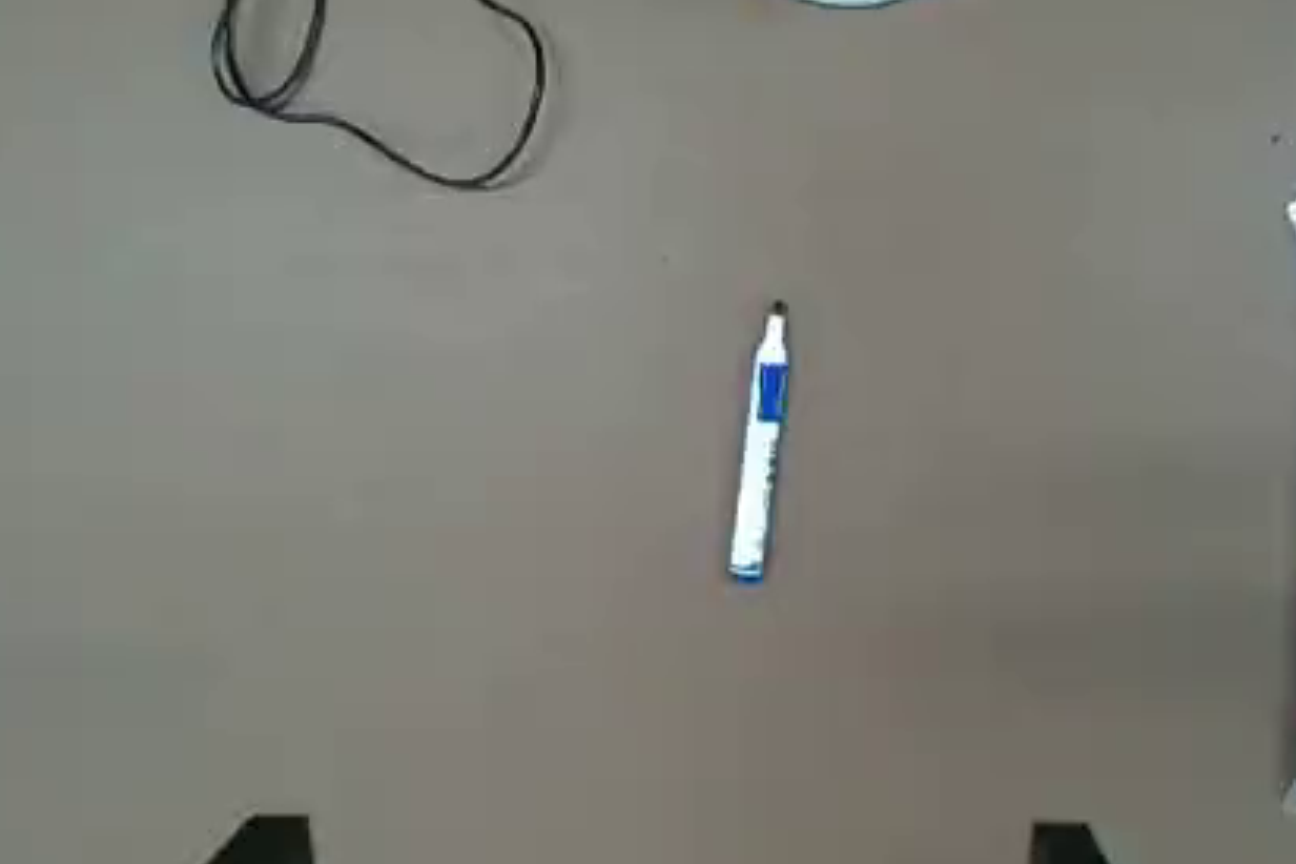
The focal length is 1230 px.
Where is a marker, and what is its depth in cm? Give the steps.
Location: (770, 364)
Opposite edges: (745, 582), (779, 303)
Apparent span = √((779 - 745)² + (582 - 303)²) = 281 px
Actual span ≈ 13.6 cm
Depth = focal length · actual span / apparent span = 1230 · 13.6 / 281 = 59.5 cm
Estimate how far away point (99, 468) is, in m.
0.618
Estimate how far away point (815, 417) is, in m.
0.602
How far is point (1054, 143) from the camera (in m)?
0.588
